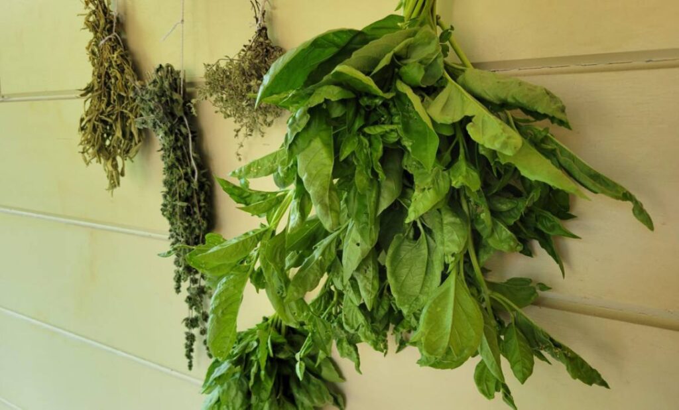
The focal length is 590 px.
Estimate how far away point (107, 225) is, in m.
0.872
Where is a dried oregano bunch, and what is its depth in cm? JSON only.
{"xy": [180, 186], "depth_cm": 72.1}
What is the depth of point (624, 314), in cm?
53.5
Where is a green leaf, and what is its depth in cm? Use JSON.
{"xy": [319, 168], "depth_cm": 41.4}
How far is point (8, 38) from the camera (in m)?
0.931
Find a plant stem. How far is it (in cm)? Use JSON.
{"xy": [476, 261], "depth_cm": 49.8}
